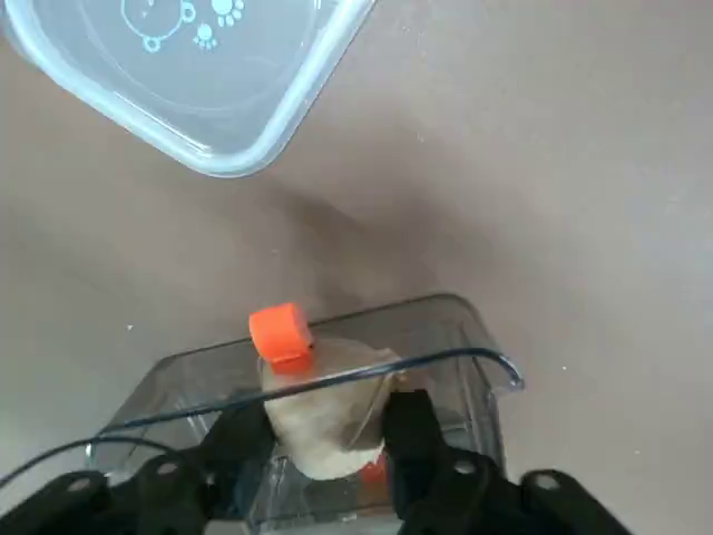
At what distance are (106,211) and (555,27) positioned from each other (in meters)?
0.203

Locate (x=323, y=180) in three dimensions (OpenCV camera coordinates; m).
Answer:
(-0.016, -0.040, 0.187)

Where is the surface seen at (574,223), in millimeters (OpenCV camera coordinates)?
(97, -22, 193)

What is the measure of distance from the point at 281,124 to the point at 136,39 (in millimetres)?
63

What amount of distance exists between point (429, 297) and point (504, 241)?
0.143 feet

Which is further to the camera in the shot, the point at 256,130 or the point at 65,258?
the point at 65,258

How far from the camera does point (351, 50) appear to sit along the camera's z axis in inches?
6.57

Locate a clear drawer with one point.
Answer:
(450, 323)

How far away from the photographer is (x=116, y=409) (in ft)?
0.797

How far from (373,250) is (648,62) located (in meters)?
0.132

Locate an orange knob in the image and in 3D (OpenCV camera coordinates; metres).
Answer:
(279,331), at (-0.025, 0.019, 0.135)

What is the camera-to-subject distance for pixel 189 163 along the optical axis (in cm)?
18.4

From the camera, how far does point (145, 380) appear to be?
9.10 inches

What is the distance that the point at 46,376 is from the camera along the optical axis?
234mm

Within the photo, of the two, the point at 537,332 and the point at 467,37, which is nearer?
the point at 467,37

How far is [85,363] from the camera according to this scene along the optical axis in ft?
0.756

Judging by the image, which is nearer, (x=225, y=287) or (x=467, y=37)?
(x=467, y=37)

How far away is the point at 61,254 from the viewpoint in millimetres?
204

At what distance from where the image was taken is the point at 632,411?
0.237m
